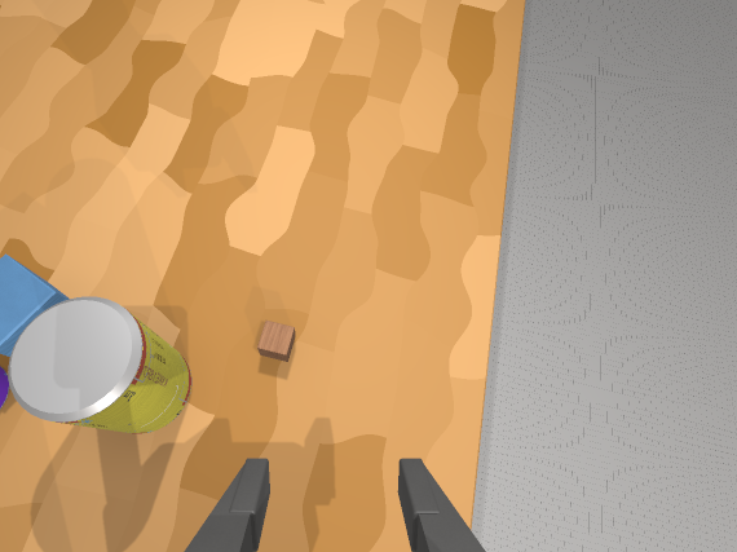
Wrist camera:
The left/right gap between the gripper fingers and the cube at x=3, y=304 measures 24.3cm left.
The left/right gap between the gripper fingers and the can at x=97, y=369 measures 13.2cm left.
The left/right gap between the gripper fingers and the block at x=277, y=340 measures 4.5cm left.
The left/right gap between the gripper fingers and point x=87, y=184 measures 24.8cm left.
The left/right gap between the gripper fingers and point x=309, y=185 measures 2.4cm left.
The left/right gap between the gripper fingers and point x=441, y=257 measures 10.4cm right.
